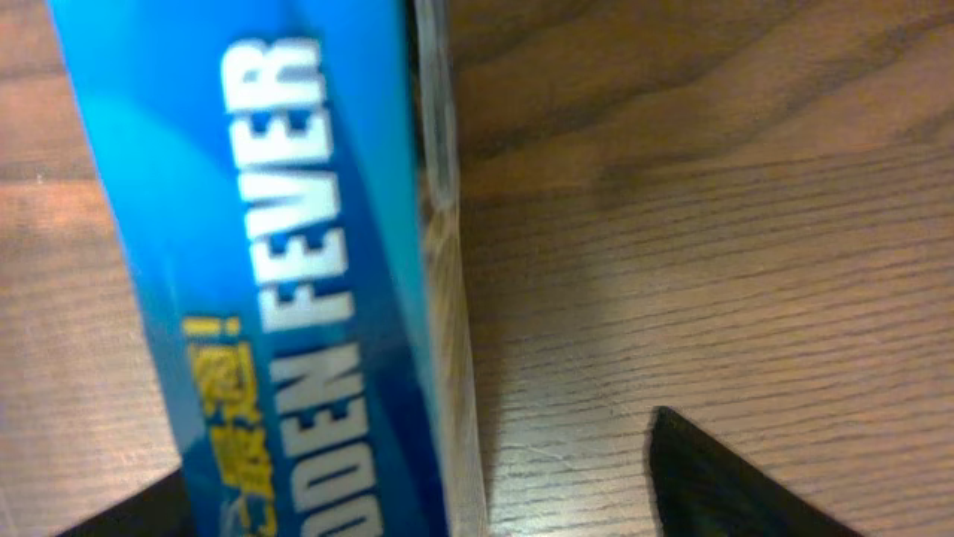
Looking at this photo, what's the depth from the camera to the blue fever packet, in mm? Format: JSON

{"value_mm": 45}

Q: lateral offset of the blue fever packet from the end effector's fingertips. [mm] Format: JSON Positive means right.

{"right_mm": -17}

